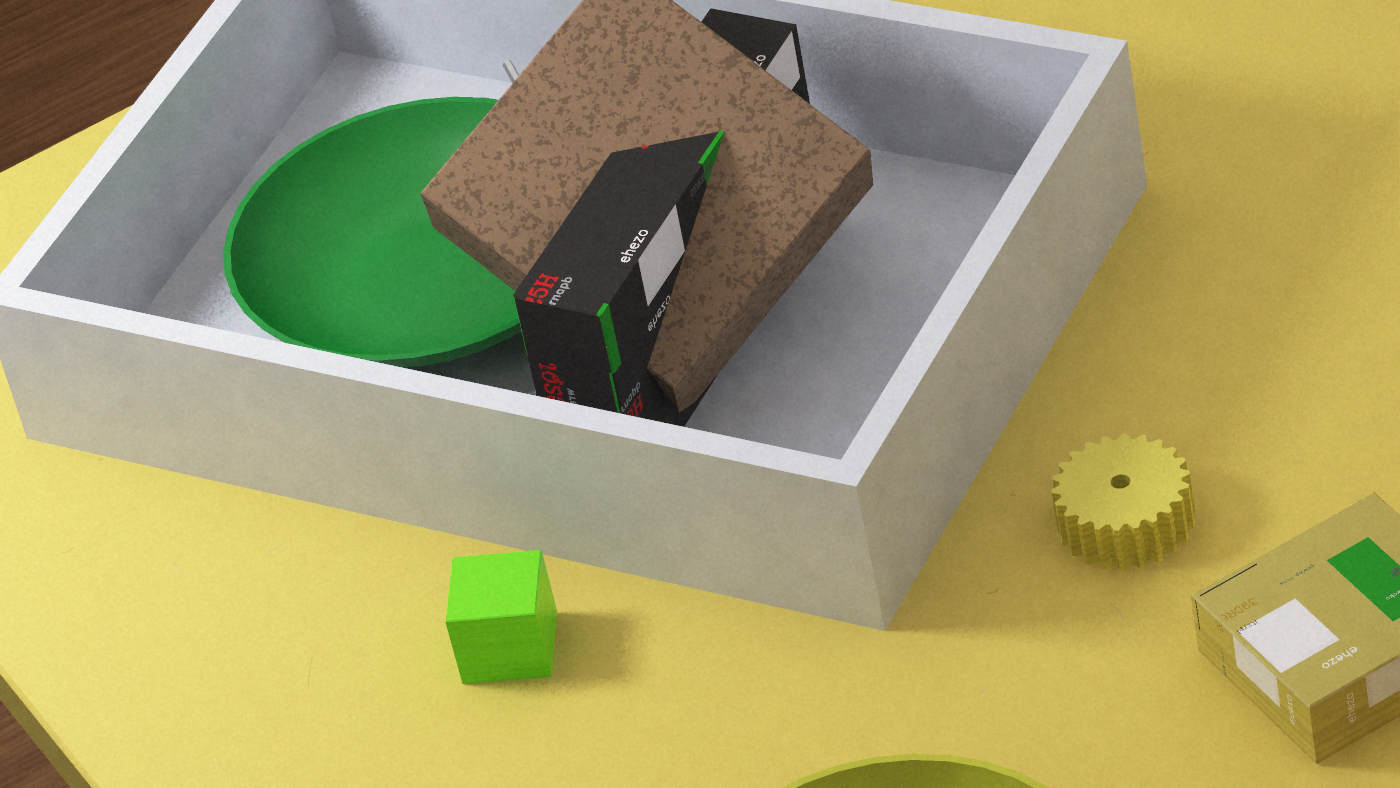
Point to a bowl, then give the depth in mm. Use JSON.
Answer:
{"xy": [367, 243], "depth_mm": 2201}

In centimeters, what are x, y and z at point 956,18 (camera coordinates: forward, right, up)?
(213.7, 10.2, 14.9)

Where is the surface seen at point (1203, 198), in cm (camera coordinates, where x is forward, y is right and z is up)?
(214.8, 20.1, 7.8)

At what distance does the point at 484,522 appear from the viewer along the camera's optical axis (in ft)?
6.764

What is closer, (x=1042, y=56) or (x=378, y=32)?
(x=1042, y=56)

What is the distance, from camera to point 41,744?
205.8cm

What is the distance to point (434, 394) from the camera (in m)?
2.023

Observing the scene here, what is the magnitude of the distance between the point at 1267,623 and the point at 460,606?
0.984ft

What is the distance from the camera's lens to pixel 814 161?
206.5 centimetres

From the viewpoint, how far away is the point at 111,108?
371.9 cm

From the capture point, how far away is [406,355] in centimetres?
210.2

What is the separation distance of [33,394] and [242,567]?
0.122 metres

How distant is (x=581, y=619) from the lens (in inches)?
79.91

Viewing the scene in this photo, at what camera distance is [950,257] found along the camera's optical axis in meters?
2.142

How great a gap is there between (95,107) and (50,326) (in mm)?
1642

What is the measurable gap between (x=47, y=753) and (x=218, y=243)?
0.265 meters

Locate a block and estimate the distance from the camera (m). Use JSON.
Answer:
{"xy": [501, 617], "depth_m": 1.989}

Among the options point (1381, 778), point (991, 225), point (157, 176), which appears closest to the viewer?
point (1381, 778)

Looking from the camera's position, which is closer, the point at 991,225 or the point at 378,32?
the point at 991,225
